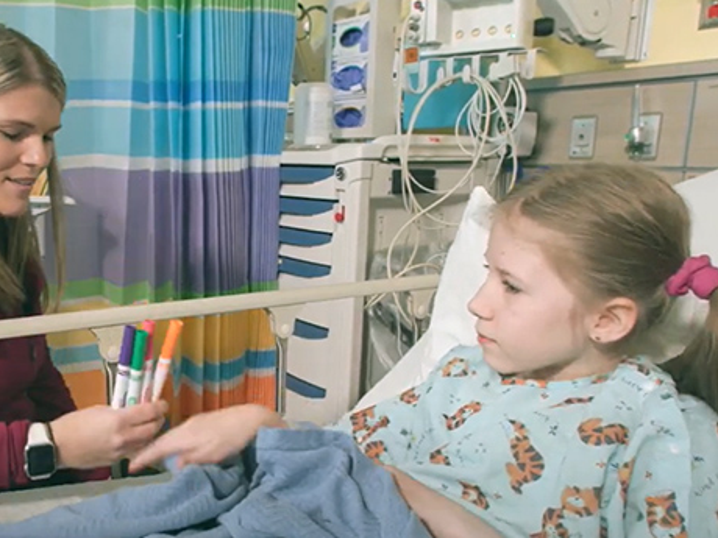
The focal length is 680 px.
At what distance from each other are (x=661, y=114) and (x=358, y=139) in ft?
3.28

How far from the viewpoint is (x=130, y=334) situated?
71cm

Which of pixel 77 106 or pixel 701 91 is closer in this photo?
pixel 701 91

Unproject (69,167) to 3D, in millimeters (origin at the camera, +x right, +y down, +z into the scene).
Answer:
(-675, -237, 1526)

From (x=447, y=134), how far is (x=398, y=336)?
0.50 metres

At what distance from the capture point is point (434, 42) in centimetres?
150

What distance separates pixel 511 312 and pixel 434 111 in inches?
39.9

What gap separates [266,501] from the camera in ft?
2.21

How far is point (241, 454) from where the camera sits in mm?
714

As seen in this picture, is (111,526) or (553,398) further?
(553,398)

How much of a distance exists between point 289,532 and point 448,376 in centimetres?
37

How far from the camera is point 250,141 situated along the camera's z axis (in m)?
1.75

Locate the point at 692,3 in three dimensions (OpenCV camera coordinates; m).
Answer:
(0.45, -0.36, 0.99)

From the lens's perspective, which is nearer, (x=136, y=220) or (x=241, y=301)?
(x=241, y=301)

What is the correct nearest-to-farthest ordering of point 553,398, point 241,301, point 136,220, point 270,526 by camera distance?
point 270,526, point 553,398, point 241,301, point 136,220

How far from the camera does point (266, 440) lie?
682 mm

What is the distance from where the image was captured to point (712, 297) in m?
0.66

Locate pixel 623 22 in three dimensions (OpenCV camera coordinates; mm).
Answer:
(431, -406, 1182)

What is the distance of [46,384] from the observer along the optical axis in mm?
1059

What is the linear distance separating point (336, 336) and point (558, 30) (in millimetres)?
829

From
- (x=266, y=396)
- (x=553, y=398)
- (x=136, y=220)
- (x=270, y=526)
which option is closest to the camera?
(x=270, y=526)

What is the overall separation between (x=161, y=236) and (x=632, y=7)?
3.62ft

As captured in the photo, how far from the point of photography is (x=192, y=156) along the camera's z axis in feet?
5.40
